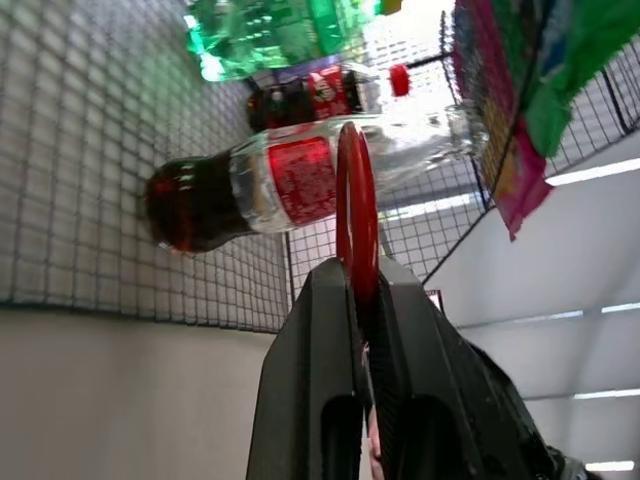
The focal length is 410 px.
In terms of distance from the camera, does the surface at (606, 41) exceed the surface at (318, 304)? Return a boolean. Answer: true
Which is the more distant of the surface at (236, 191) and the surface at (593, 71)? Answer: surface at (236, 191)
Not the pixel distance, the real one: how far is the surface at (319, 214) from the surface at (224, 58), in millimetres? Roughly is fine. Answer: 166
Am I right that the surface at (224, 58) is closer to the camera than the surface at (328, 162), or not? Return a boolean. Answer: false
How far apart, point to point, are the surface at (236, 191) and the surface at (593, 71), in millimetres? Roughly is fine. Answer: 157
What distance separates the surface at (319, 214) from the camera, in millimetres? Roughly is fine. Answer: 209
